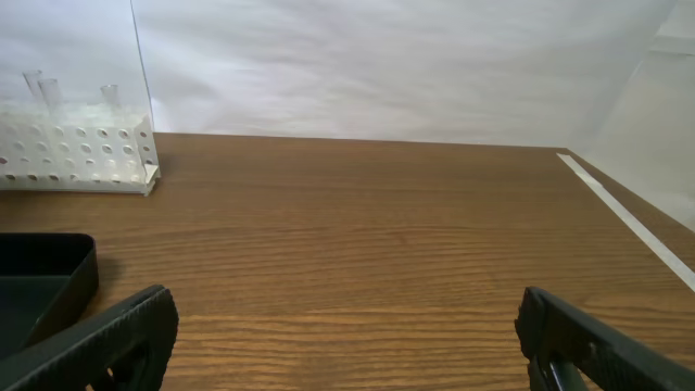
Input: Estimate how far the tray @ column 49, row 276 sits to the left or right of the gripper tips. I need it in meters.
Output: 0.267 left
Input: Would the tray remain out ahead of the end effector after it moves 0.31 m forward? True or false?
Output: False
